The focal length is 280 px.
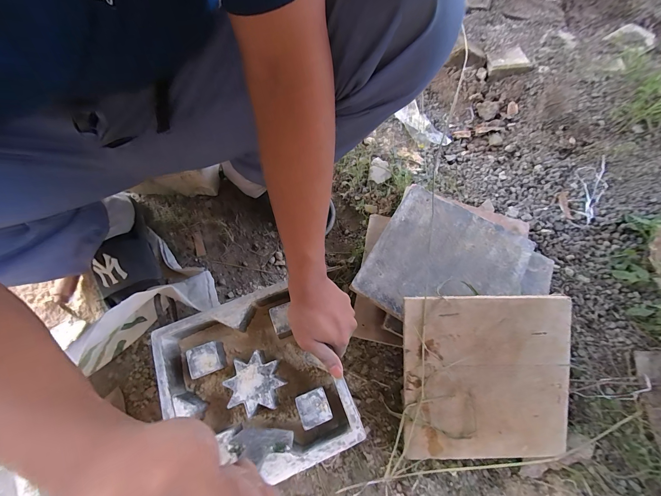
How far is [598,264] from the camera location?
556 mm

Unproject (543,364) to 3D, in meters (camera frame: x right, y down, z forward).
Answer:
(0.316, 0.173, 0.415)

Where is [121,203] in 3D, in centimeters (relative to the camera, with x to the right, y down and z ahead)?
(-40.7, -8.6, 54.5)

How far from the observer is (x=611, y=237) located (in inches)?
22.24

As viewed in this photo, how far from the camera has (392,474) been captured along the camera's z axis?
412 millimetres

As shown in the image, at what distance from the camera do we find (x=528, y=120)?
27.89 inches

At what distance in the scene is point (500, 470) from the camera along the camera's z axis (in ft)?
1.453

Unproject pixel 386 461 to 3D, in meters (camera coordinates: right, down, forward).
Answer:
(0.088, 0.337, 0.442)

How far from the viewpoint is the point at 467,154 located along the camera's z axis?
681 millimetres

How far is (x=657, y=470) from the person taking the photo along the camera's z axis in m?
0.408

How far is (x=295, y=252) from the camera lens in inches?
13.29

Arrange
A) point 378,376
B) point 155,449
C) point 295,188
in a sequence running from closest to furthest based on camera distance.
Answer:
point 155,449 < point 295,188 < point 378,376

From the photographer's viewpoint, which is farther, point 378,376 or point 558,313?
point 378,376

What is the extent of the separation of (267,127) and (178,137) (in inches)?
7.50

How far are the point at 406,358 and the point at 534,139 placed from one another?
63.5 cm

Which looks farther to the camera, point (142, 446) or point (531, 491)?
point (531, 491)

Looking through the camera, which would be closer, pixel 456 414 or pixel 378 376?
pixel 456 414

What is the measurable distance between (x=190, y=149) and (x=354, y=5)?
287mm

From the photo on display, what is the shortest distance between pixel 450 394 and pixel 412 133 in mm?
582

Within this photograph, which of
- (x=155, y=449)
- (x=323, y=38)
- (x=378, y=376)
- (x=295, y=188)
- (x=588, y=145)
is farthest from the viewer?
(x=588, y=145)

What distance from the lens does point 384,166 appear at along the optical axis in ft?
2.081

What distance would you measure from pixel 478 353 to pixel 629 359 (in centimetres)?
30.7

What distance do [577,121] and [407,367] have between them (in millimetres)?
718
